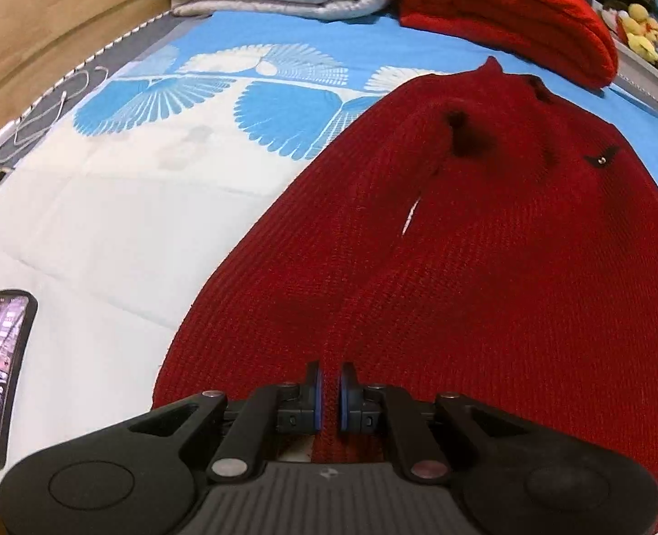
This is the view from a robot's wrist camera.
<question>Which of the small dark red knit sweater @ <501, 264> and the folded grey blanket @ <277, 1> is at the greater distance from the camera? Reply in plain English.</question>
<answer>The folded grey blanket, by depth.</answer>
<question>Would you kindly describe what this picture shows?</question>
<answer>A black two-jawed gripper is positioned at the edge of a dark red knitted garment lying on a blue and white patterned sheet, with folded fabrics behind it and a phone at the left.</answer>
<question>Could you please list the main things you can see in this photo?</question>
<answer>Knitted garment, folded fabrics, patterned sheet, phone, white cord, gripper</answer>
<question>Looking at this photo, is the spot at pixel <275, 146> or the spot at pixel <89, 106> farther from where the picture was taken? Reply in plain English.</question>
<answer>The spot at pixel <89, 106>, by depth.</answer>
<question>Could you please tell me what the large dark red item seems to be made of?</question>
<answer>It seems to be made of ribbed knitted yarn.</answer>
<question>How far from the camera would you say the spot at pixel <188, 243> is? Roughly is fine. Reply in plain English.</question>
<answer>Roughly 0.26 meters from the viewpoint.</answer>
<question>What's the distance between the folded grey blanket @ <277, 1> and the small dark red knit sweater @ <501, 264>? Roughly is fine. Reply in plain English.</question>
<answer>0.79 meters or so.</answer>
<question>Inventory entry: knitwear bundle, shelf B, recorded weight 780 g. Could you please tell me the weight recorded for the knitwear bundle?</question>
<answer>The recorded weight is 780 g.</answer>
